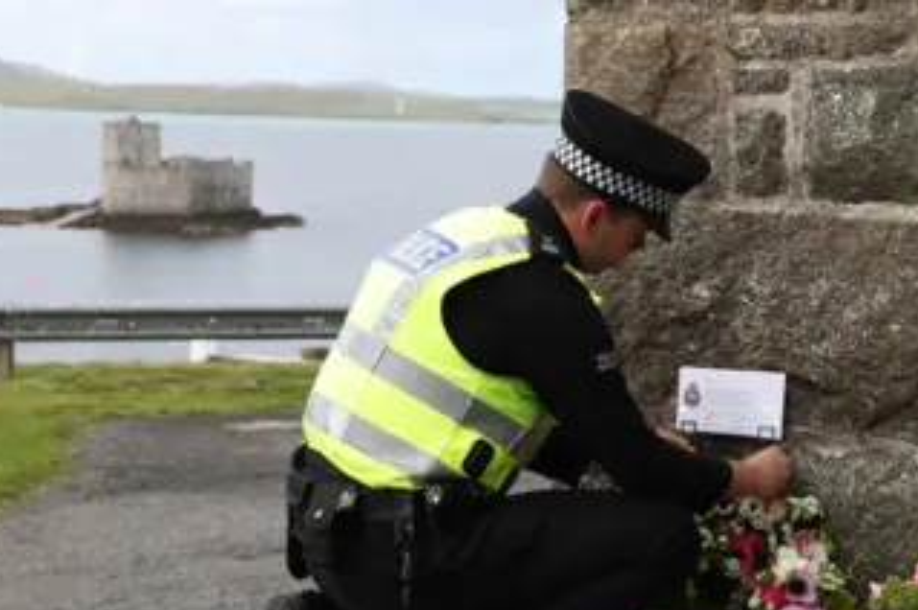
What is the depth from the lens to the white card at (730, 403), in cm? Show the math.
Edges: (676, 401), (784, 408)
Actual size across the line of sight: about 25.4 cm
Size in the image = sqrt((784 - 676)^2 + (408 - 401)^2) = 108 px
Focal length: about 1900 px
Distance from the camera = focal length * actual size / size in the image = 1900 * 25.4 / 108 = 446.9 cm
